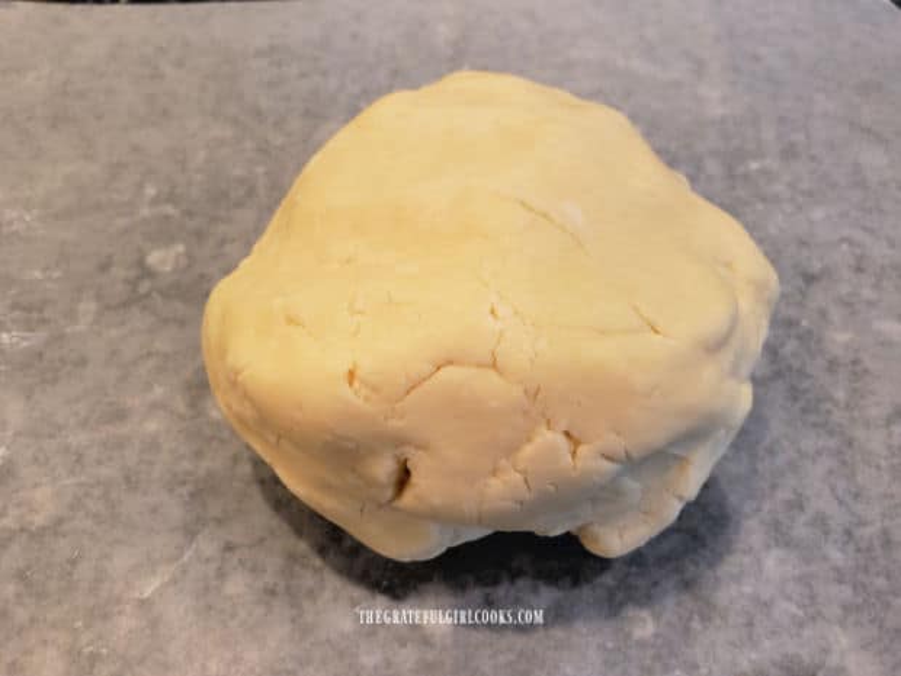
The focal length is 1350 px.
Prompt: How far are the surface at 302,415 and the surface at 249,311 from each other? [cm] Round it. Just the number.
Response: 4

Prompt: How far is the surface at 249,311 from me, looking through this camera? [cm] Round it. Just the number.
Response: 38

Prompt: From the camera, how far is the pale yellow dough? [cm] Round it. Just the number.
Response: 36

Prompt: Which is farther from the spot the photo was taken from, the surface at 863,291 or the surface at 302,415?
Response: surface at 863,291

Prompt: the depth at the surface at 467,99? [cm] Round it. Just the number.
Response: 43

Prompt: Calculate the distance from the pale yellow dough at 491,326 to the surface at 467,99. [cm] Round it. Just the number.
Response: 10

